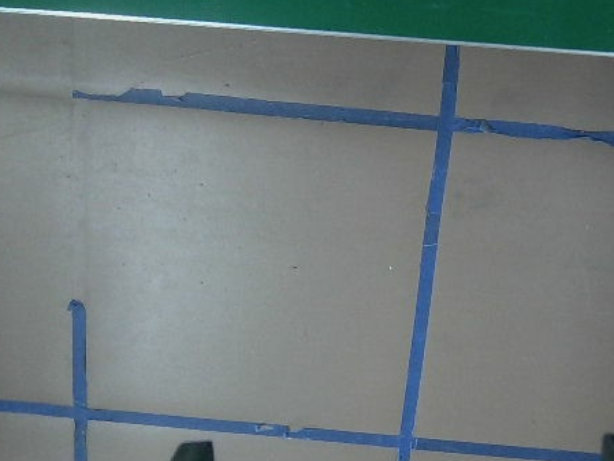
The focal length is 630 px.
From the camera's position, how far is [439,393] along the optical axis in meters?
0.463

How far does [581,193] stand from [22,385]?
431mm

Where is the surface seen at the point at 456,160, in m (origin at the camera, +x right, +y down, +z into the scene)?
(0.101, -0.047, 0.422)

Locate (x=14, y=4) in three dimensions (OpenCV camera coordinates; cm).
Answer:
(-15.9, -12.3, 35.7)

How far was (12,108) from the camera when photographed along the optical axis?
44.5cm

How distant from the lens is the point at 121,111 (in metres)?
0.437

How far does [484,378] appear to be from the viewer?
457 mm

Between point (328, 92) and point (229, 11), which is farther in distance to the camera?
point (328, 92)

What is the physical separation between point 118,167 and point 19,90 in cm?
8.1

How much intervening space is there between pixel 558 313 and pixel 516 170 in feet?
0.360

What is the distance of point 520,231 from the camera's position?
42.9 centimetres

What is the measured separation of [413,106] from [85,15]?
20.4 cm

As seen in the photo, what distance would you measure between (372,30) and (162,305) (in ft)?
0.822

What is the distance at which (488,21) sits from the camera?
0.330 metres

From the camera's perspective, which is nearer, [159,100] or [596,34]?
[596,34]

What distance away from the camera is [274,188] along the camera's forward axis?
17.28 inches

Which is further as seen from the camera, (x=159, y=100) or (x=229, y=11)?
(x=159, y=100)

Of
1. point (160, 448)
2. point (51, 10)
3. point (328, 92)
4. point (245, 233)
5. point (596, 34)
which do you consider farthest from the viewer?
point (160, 448)

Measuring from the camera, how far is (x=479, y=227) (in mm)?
431

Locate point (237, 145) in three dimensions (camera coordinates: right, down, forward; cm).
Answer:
(-4.7, -5.8, 43.5)

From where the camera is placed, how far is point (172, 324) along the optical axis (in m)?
0.471

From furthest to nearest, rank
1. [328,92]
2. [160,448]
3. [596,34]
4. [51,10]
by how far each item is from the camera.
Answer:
[160,448], [328,92], [51,10], [596,34]

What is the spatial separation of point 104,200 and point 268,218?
0.115 meters
